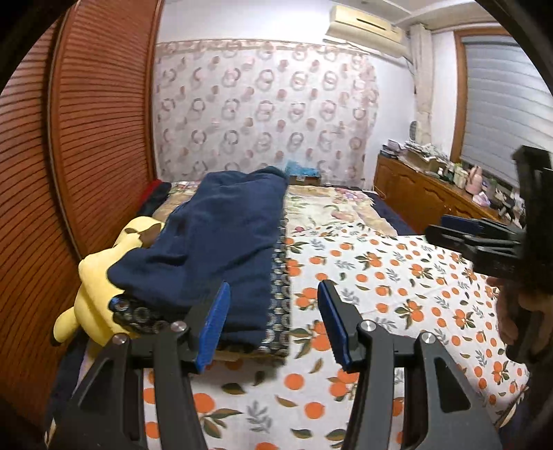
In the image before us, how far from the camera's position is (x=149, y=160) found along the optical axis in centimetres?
101.3

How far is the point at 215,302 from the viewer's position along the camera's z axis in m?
0.10

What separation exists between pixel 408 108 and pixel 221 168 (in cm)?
223.3

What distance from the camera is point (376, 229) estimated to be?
1.05 m

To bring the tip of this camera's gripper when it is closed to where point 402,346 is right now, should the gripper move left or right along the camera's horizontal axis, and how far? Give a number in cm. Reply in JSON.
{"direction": "right", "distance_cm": 5.1}

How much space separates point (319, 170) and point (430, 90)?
1.58 meters

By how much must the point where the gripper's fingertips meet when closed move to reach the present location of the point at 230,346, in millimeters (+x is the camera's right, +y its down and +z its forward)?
(-38, 65, 29)

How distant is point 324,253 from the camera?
38.7 centimetres

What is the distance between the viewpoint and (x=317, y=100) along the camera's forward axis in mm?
1781

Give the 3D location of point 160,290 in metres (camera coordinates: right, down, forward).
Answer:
(-0.099, 0.052, 0.159)

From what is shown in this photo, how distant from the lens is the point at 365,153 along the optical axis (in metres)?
2.05

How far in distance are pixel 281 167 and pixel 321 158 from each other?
1.377 feet

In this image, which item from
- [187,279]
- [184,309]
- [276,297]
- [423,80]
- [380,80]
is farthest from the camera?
[380,80]

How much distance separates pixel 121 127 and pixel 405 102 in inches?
103.75

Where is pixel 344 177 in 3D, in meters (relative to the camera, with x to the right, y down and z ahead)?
(0.743, -0.565, 2.170)

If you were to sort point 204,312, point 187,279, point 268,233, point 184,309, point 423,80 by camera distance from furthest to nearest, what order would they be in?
point 423,80 > point 268,233 > point 187,279 > point 184,309 > point 204,312

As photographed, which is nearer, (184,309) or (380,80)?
(184,309)

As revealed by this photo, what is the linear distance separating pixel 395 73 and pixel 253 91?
162.3 cm

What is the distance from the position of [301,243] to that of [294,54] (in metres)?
2.03

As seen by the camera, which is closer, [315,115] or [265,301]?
[265,301]

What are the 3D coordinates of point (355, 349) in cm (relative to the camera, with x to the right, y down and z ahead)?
(3.1, 4.6, 6.8)

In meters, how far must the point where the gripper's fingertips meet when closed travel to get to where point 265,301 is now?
0.07

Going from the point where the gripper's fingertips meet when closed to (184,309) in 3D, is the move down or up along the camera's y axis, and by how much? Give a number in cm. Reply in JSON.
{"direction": "down", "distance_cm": 3.0}

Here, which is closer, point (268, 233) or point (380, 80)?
point (268, 233)

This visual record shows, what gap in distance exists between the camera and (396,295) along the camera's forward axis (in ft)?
0.97

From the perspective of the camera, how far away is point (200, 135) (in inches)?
72.17

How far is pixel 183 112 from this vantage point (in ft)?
5.54
